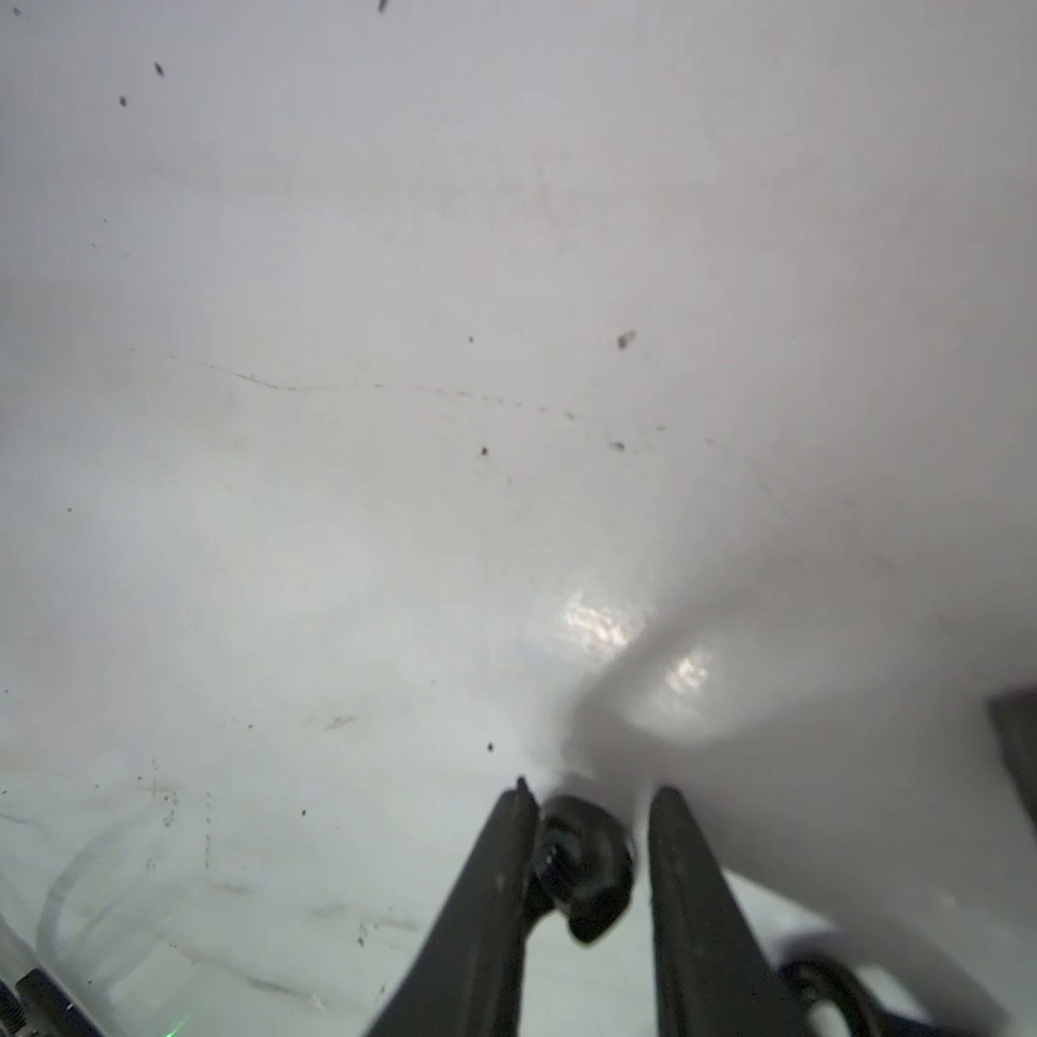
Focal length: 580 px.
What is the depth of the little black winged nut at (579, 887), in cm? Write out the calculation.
Actual size ≈ 2.2 cm
Edge pixels: (570, 932), (596, 805)
Size in the image = √((596 − 570)² + (932 − 805)²) = 130 px
Depth = focal length × actual size ÷ size in the image = 580 × 2.2 ÷ 130 = 9.8 cm
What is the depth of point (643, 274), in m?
0.074
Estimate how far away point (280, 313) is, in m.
0.106
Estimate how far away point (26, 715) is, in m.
0.234
